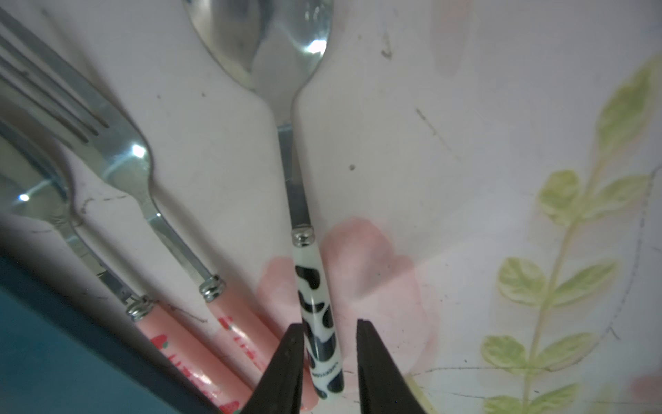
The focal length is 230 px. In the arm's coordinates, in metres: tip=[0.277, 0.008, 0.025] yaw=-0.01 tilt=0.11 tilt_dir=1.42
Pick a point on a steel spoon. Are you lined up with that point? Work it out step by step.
Steel spoon: pixel (299, 200)
Spot straight below the gripper: (328, 331)
Error right in the picture ≈ -0.012 m
Error up in the picture ≈ 0.051 m
Picture right, in the arm's axes = (cos(yaw), sin(yaw)) = (cos(-0.01), sin(-0.01)) = (1.000, -0.010)
Picture up, in the arm's axes = (-sin(yaw), cos(yaw)) = (0.010, 1.000)
Move = error right × picture right + error up × picture up = -0.012 × (1.000, -0.010) + 0.051 × (0.010, 1.000) = (-0.011, 0.051) m
Goal = tip + move = (0.277, 0.008) + (-0.011, 0.051) = (0.266, 0.059) m
Length of the move = √((-0.011)² + 0.051²) = 0.052 m
Lined up (within 0.02 m)? 0.052 ≥ 0.02, so no
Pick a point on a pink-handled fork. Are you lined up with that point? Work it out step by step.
Pink-handled fork: pixel (171, 233)
Spot straight below the gripper: (328, 331)
Error right in the picture ≈ -0.061 m
Error up in the picture ≈ 0.038 m
Picture right, in the arm's axes = (cos(yaw), sin(yaw)) = (cos(-0.01), sin(-0.01)) = (1.000, -0.010)
Picture up, in the arm's axes = (-sin(yaw), cos(yaw)) = (0.010, 1.000)
Move = error right × picture right + error up × picture up = -0.061 × (1.000, -0.010) + 0.038 × (0.010, 1.000) = (-0.061, 0.039) m
Goal = tip + move = (0.277, 0.008) + (-0.061, 0.039) = (0.216, 0.047) m
Length of the move = √((-0.061)² + 0.039²) = 0.072 m
Lined up (within 0.02 m)? 0.072 ≥ 0.02, so no
